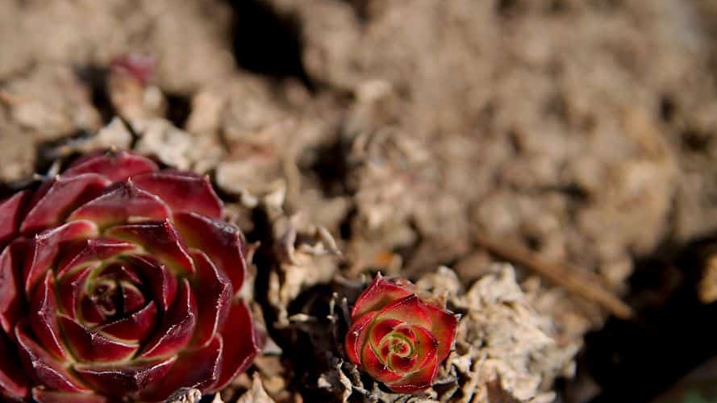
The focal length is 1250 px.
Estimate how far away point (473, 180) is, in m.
0.244
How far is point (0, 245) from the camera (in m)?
0.189
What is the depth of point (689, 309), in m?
0.225
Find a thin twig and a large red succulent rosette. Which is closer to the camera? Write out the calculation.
Thin twig: at (560, 276), depth ≈ 23.2 cm
Large red succulent rosette: at (107, 288), depth ≈ 18.6 cm
Comparison: 18.6 < 23.2
Closer to the camera: large red succulent rosette
